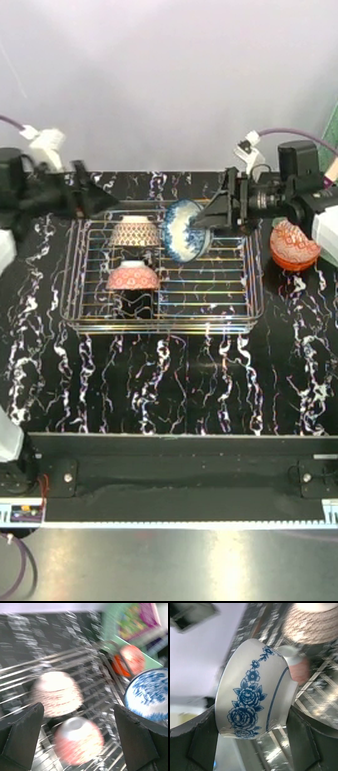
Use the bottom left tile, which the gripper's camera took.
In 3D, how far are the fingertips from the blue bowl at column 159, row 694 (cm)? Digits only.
21.0
